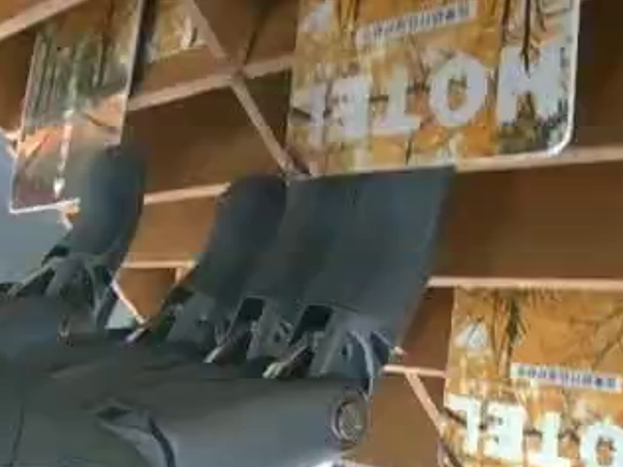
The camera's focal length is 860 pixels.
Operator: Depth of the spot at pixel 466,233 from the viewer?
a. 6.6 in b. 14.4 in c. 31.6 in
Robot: a
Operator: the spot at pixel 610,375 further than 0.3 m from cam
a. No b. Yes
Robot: a
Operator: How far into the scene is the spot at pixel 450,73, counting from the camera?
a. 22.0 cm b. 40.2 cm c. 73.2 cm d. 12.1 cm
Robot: d
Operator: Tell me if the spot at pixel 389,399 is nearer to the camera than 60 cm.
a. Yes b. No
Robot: a
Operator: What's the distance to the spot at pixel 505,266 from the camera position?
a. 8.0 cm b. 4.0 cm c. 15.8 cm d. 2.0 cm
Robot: c
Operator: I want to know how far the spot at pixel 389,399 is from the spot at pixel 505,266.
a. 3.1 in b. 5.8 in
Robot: a
